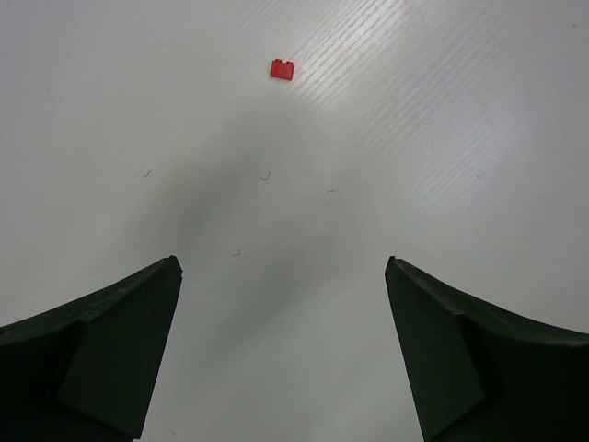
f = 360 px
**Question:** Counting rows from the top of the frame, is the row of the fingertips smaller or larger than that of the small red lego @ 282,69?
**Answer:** larger

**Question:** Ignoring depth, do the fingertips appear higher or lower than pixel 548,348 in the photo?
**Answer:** higher

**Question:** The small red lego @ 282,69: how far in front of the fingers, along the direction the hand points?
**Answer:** 160 millimeters

